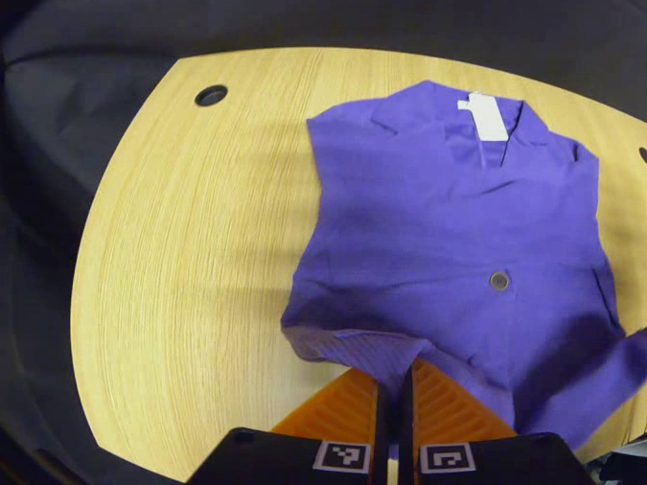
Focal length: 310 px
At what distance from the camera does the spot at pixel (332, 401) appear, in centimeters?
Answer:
10.1 centimeters
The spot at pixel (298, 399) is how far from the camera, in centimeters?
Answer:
29.2 centimeters
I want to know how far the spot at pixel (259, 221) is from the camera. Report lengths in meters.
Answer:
0.367 meters
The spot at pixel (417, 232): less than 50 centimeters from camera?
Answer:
yes
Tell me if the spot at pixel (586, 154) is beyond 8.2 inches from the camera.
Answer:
yes
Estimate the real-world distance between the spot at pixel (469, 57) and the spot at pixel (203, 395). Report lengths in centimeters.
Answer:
73.5 centimeters
